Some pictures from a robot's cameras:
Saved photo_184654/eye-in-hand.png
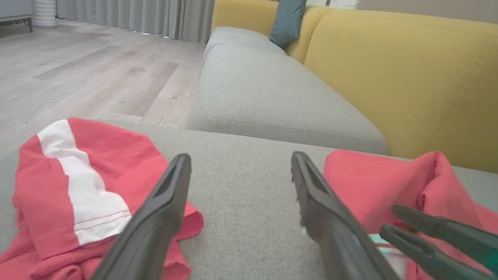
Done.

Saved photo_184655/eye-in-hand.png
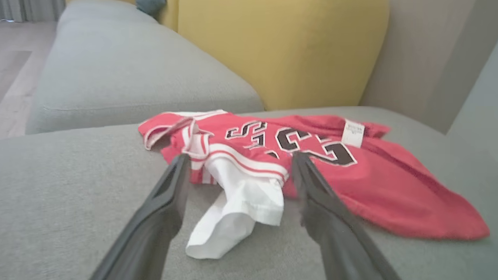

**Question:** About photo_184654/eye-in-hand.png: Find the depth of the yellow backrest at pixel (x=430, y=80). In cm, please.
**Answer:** 68.3 centimeters

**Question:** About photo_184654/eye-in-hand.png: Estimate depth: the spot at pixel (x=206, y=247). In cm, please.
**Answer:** 24.6 centimeters

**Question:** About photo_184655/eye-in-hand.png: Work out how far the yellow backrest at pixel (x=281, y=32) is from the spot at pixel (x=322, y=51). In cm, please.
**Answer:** 12.5 centimeters

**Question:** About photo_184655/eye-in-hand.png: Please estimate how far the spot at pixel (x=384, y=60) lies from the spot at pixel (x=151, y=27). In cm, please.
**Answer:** 106.9 centimeters

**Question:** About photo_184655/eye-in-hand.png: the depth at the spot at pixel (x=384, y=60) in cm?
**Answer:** 79.8 centimeters

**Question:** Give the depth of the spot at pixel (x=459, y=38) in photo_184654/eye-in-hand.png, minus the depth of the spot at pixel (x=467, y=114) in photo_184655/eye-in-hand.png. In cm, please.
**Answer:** -19.4 centimeters

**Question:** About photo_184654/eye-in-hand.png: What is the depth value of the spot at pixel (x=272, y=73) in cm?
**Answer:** 100.5 centimeters

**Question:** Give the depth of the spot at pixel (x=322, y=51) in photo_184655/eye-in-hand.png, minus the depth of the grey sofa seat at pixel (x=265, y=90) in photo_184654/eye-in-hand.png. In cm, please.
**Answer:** -13.3 centimeters

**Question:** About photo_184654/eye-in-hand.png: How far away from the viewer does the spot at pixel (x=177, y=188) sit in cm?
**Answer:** 8.6 centimeters

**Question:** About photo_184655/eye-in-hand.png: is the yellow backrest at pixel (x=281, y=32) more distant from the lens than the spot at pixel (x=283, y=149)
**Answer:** yes

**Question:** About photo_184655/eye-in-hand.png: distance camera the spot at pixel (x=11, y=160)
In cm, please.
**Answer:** 28.5 centimeters

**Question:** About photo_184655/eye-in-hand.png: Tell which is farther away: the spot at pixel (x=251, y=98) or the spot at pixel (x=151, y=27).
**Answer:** the spot at pixel (x=151, y=27)

